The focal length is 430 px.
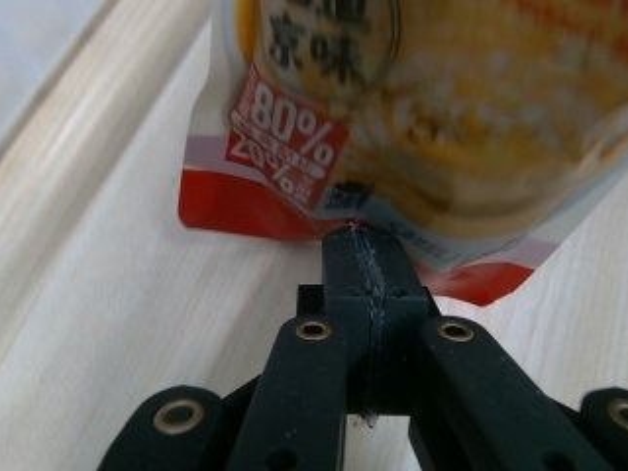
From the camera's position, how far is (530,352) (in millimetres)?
120

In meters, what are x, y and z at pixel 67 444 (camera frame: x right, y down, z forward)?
(-0.061, 0.051, 0.105)

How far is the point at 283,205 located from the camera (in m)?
0.11

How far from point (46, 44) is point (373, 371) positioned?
0.14 m

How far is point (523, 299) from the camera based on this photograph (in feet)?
0.41

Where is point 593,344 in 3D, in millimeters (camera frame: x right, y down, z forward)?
(81, 32, 122)

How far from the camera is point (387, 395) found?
7.7cm

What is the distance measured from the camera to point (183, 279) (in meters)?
0.12

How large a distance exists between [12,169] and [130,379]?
0.234 ft

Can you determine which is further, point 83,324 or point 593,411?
point 83,324

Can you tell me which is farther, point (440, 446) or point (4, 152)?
point (4, 152)

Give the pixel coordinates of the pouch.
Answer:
(452,118)

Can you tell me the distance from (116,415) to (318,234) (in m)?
0.07

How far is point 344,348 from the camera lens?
6.3 centimetres

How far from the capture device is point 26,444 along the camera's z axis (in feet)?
0.34

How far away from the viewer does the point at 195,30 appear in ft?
0.48

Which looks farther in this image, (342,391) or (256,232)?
(256,232)

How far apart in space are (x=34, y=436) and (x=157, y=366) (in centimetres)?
3.3
